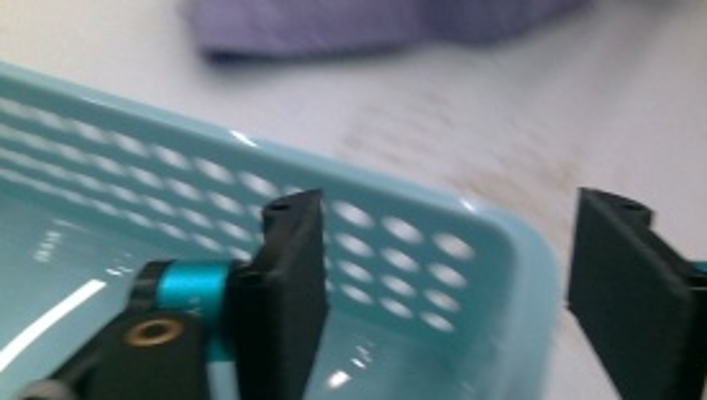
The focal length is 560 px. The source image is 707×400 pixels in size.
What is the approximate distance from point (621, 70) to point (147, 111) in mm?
240

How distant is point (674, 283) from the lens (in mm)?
74

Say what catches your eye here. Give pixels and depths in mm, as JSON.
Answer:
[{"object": "basket", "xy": [408, 229], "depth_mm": 169}]

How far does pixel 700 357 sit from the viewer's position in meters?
0.072

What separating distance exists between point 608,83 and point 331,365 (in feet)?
0.676

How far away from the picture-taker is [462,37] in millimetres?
302

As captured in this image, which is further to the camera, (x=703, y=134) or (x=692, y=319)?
(x=703, y=134)

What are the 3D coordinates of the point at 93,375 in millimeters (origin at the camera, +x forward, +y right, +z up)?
(65, -30, -20)

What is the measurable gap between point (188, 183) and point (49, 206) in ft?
0.294

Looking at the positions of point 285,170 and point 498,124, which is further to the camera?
point 498,124

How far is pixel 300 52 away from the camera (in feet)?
0.975

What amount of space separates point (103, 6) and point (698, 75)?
0.337m

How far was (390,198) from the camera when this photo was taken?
0.534ft

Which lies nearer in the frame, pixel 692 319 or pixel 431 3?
pixel 692 319

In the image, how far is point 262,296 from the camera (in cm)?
8.1

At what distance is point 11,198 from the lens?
0.258 m

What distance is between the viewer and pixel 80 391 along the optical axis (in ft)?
0.230

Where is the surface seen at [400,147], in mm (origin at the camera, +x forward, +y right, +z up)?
(267, 23, 25)
